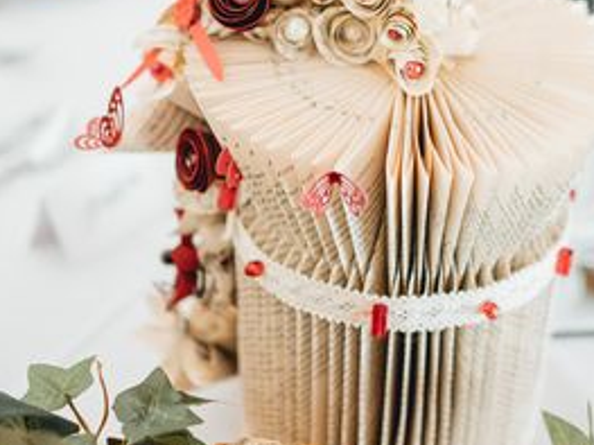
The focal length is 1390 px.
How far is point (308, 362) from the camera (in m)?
0.648
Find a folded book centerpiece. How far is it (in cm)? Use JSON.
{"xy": [362, 77], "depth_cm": 61.7}
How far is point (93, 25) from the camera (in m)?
1.040
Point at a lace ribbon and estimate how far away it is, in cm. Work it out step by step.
Pixel: (391, 303)
Endpoints: (242, 272), (536, 297)
Size in the image = √((536 - 242)² + (297 - 272)²) = 295 px
Real size ≈ 13.1 cm
Depth = focal length × real size / size in the image = 1390 × 13.1 / 295 = 61.7 cm
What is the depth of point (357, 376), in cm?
64.5
